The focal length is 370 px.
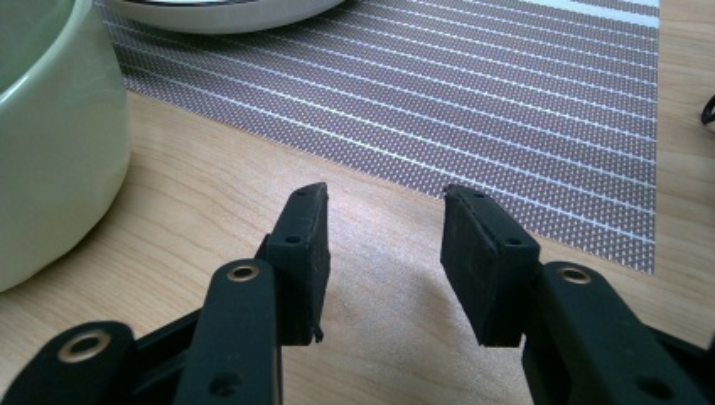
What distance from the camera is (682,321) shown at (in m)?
0.108

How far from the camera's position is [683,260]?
0.119m

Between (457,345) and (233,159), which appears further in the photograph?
(233,159)

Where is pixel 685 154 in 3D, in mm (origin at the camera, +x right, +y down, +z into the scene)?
(131, -19, 144)

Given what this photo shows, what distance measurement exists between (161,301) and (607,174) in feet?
0.540

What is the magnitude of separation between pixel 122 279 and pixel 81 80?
0.063 m

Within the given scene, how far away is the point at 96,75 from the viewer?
0.096 meters

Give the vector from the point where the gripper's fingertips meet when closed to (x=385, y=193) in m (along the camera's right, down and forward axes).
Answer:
(0.002, -0.010, 0.024)

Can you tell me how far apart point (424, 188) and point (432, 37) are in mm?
97

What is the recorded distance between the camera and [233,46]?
0.621 feet

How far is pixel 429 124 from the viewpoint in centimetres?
15.6

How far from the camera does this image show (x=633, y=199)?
13.3 cm

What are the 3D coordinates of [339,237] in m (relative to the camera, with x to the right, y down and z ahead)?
(-0.006, 0.012, 0.126)

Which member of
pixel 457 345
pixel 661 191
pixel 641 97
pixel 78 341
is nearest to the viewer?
pixel 78 341

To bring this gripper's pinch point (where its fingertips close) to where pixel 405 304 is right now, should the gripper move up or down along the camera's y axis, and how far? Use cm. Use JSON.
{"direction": "down", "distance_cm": 2.5}

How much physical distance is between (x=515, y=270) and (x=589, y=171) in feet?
0.314

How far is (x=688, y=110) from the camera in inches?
6.23

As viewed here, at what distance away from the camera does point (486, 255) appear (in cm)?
7.3

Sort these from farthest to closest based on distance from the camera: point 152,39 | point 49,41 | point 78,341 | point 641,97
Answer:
point 152,39 > point 641,97 > point 49,41 > point 78,341

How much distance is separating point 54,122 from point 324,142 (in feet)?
0.288

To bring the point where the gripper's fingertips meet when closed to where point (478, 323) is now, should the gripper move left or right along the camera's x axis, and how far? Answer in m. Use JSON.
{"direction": "right", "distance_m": 0.017}

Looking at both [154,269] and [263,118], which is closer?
[154,269]

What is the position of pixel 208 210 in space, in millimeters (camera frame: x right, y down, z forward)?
(-54, 3, 133)

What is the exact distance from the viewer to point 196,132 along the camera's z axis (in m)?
0.155

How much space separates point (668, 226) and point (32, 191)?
191 mm

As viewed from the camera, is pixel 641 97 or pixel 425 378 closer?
pixel 425 378

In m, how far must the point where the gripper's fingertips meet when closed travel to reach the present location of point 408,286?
0.022
